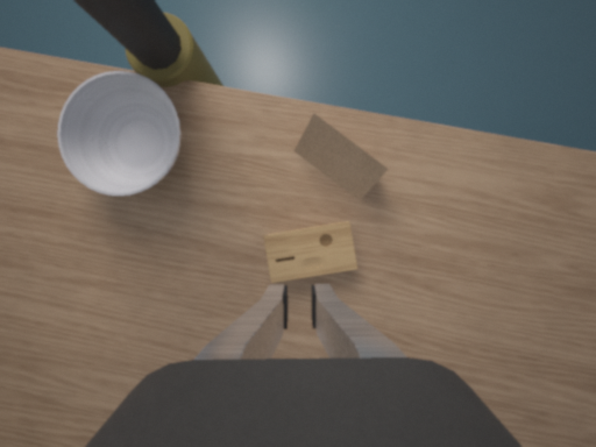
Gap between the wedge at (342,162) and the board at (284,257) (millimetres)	31
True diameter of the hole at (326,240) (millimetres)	17
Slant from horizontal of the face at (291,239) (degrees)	0
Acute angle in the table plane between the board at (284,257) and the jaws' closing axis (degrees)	9
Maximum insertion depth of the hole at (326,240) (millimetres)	7
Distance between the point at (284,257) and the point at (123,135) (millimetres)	274
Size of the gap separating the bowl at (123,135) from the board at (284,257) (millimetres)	140
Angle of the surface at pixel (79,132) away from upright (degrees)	31
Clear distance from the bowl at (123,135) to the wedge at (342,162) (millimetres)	143
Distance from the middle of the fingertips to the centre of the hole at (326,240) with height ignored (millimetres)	34
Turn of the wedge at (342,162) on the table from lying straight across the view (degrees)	37
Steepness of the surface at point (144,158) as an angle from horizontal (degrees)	1
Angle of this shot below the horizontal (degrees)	88
